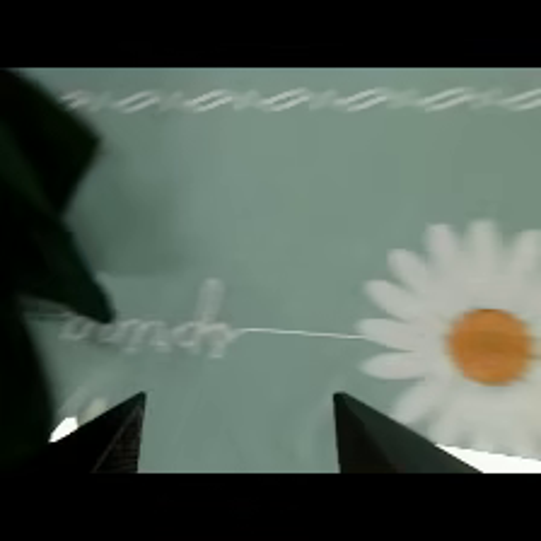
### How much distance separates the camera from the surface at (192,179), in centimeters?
28.1

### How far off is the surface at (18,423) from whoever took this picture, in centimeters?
32.4

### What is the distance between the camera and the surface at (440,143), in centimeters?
25.9

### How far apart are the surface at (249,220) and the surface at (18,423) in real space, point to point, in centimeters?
18.1

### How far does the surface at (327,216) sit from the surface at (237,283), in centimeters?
5.7

